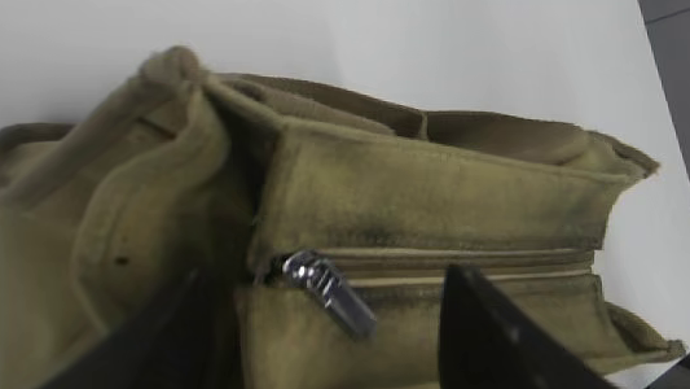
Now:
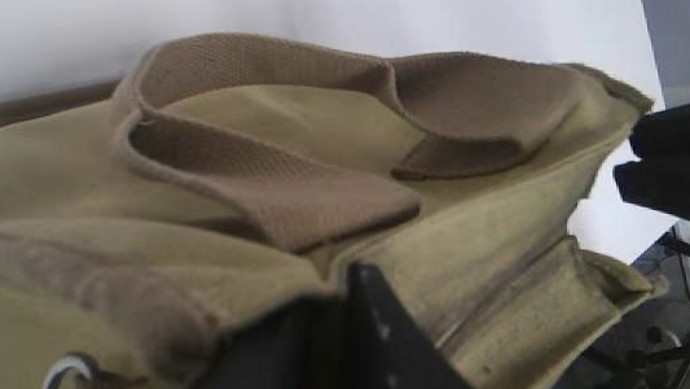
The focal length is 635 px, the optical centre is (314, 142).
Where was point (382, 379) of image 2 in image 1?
on the gripper
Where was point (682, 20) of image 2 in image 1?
out of view
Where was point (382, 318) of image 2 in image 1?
on the gripper
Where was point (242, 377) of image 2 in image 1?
on the gripper
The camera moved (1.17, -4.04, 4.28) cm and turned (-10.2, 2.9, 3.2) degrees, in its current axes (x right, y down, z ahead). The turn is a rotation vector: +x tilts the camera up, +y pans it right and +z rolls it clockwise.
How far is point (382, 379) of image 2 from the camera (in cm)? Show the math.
In image 1: it moves with the camera, so can't triangulate
Depth by eye ≈ 8.0 cm
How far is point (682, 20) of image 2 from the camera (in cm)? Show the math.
In image 1: out of view, so can't triangulate
Depth by eye ≈ 88.3 cm
